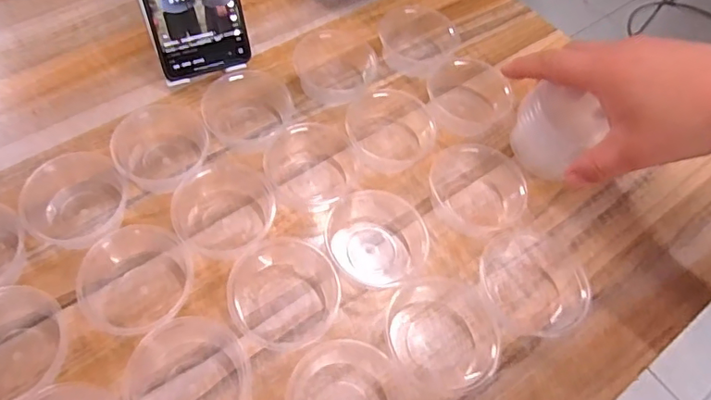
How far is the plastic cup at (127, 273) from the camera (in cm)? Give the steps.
Edge pixels: (76, 280), (192, 280)
Actual span ≈ 7.5 cm
Apparent span = 192 − 76 = 116 px
Focal length ≈ 530 px
Distance = focal length × actual span / apparent span = 530 × 7.5 / 116 = 34.3 cm
